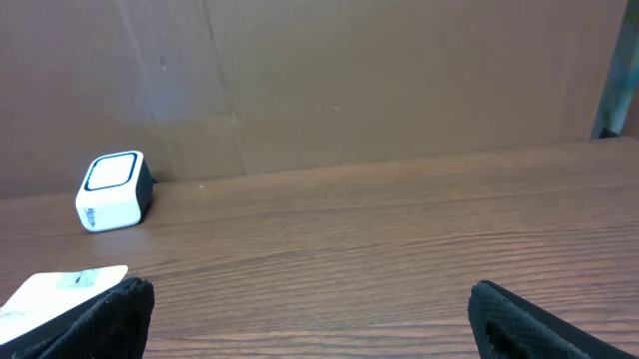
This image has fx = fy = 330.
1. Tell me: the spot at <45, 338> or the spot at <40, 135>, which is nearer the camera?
The spot at <45, 338>
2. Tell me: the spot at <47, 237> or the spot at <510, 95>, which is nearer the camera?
The spot at <47, 237>
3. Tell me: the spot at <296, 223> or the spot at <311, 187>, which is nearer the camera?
The spot at <296, 223>
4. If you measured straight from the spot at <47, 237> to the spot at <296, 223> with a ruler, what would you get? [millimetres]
406 mm
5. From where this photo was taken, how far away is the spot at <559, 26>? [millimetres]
546 mm
